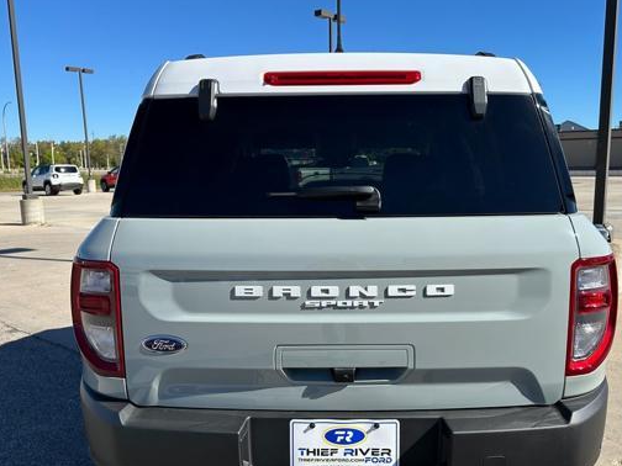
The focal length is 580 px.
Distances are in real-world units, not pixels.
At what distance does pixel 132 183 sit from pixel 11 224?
670 inches

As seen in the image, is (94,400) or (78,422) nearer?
(94,400)

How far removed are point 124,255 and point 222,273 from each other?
0.35 metres

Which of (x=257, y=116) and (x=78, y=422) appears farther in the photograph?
(x=78, y=422)

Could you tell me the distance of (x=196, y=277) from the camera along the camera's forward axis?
6.61 feet

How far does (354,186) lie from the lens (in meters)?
2.06

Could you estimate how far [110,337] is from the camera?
2088 mm

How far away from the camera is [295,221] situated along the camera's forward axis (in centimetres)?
205

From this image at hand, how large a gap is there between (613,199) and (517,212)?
24.2 meters

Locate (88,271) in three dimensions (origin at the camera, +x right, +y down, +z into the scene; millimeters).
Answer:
(-791, 139, 2090)

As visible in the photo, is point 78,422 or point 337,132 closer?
point 337,132

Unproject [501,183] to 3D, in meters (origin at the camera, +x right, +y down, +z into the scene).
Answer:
(0.70, -0.18, 2.12)

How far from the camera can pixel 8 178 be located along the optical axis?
49900 millimetres

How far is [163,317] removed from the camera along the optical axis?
2.03 meters

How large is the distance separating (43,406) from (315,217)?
301 centimetres

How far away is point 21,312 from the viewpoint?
22.0 ft

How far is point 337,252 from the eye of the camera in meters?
1.96

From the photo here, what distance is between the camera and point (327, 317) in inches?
78.0

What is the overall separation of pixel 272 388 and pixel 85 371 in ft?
2.49

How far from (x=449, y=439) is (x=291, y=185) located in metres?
1.06

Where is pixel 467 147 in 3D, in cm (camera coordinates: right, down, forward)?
(59, -32, 218)
